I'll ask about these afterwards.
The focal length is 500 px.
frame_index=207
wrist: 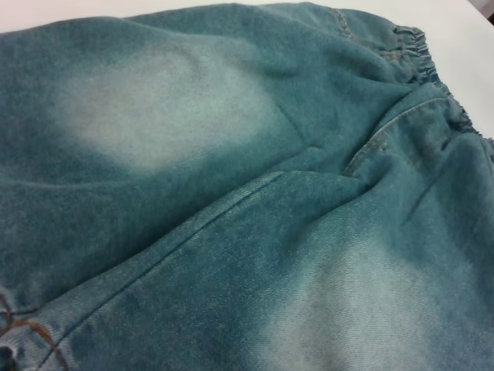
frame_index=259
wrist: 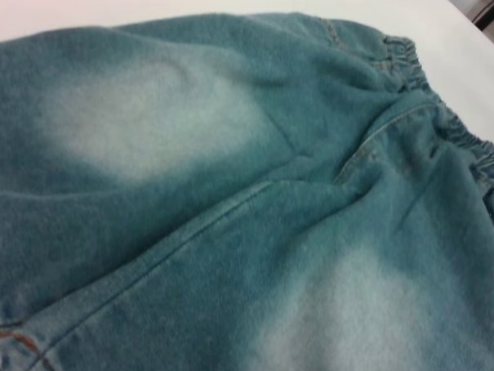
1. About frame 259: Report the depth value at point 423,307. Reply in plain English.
Somewhere near 342 mm.
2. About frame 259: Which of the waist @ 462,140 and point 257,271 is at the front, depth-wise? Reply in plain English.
Going with point 257,271.
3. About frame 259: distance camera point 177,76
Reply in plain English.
The camera is 351 mm from point 177,76.
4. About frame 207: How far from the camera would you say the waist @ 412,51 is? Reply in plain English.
Approximately 514 mm.
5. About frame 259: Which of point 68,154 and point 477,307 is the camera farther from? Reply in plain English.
It's point 477,307.
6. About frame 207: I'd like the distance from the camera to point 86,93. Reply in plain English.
Somewhere near 296 mm.
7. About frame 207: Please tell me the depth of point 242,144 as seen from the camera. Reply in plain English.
342 mm, roughly.
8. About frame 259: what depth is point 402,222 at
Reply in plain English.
Point 402,222 sits about 392 mm away.
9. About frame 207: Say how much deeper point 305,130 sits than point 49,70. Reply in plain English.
About 94 mm further away.
